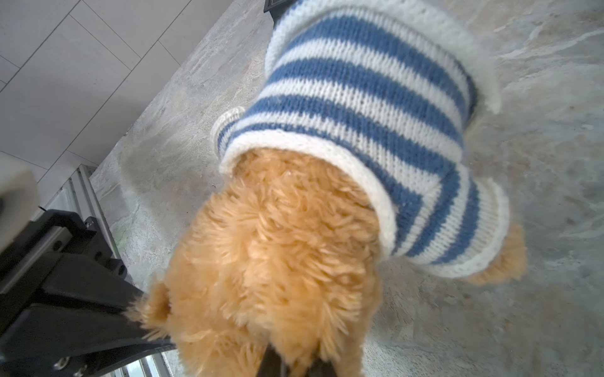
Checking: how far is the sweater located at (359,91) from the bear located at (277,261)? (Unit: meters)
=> 0.061 meters
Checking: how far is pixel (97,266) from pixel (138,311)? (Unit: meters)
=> 0.033 meters
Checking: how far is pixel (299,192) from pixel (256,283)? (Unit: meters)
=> 0.034 meters
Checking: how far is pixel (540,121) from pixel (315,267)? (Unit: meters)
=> 0.270 meters
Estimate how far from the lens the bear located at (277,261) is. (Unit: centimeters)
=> 7.3 centimeters
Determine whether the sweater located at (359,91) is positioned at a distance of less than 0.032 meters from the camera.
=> No
